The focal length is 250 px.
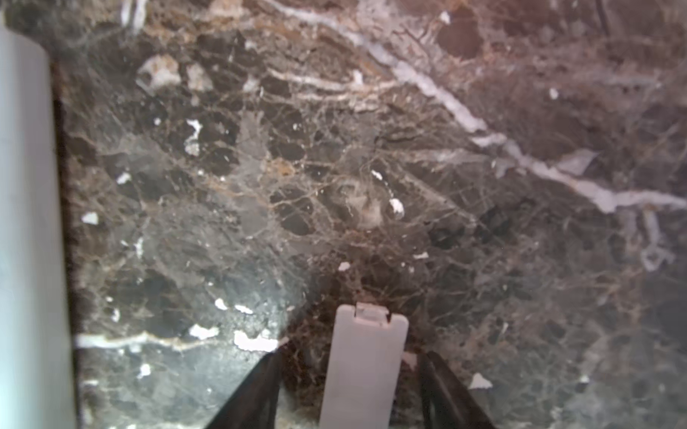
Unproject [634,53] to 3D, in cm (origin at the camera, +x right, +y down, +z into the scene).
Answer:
(10.2, -5.3, 8.9)

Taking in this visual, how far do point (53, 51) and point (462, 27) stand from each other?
0.153 meters

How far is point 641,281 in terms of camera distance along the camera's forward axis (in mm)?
90

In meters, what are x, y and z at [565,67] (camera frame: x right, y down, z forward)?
(0.079, -0.049, 0.090)

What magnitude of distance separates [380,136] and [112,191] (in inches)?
4.13

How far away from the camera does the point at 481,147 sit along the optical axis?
3.63 inches

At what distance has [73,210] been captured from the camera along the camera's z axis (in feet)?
0.333

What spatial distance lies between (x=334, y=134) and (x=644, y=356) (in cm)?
13.8

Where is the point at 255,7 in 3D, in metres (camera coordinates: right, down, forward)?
(-0.032, -0.071, 0.096)

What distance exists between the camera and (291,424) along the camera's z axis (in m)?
0.099

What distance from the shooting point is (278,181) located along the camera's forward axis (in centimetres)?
9.7

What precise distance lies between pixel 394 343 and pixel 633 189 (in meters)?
0.100

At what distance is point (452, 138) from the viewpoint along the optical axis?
93mm

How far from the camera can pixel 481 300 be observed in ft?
0.307

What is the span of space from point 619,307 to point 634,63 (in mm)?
82

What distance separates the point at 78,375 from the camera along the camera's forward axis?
0.338ft

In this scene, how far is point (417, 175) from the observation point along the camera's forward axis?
94 mm

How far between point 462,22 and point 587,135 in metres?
0.059
